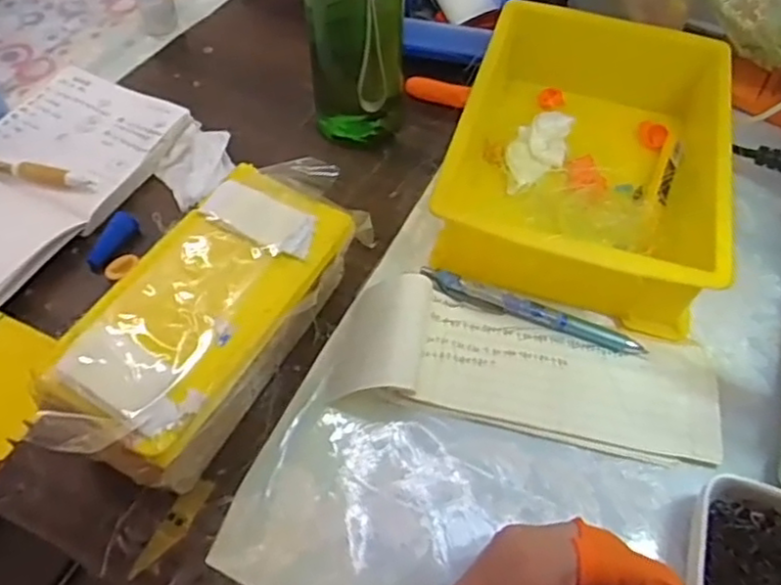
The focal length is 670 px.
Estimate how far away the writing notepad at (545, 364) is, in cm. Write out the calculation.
Endpoints: (340, 327), (719, 403)
Physical span ≈ 23.2 cm
Apparent span = √((719 - 340)² + (403 - 327)²) = 387 px
Distance = focal length × physical span / apparent span = 670 × 23.2 / 387 = 40.2 cm
